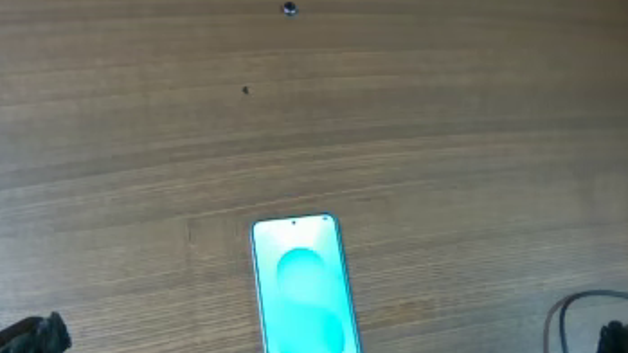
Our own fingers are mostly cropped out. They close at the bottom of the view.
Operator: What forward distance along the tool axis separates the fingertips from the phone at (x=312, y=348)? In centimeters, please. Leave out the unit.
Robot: 25.0
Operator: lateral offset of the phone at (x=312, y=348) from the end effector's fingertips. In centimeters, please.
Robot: left by 2.3
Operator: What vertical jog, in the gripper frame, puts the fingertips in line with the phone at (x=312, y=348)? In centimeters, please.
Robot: down by 25.4
